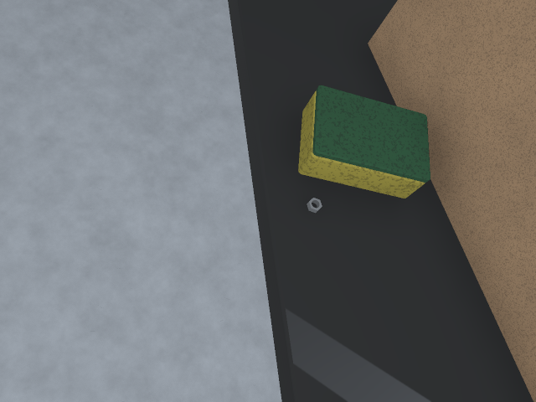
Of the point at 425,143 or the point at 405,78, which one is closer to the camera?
the point at 425,143

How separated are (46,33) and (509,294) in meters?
1.326

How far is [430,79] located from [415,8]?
2.35 inches

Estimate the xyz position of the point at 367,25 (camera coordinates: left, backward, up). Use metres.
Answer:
(-0.096, -0.502, 0.171)

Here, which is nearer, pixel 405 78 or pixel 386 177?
pixel 386 177

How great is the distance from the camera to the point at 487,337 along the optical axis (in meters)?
0.398

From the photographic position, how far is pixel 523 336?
1.265ft

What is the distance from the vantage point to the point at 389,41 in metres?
0.463

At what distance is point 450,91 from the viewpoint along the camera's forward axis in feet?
1.339

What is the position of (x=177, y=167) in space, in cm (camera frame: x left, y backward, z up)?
(23.0, -130.6, 8.6)

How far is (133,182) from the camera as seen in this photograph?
4.115ft

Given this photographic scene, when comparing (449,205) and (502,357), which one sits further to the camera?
(449,205)

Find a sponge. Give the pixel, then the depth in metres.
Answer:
(363,143), 0.392 metres

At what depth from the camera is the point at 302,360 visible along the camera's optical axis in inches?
13.69

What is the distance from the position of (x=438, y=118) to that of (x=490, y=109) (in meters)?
0.054

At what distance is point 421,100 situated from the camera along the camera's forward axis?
439mm

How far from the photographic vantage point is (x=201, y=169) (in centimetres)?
132.4

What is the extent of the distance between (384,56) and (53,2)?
1219mm
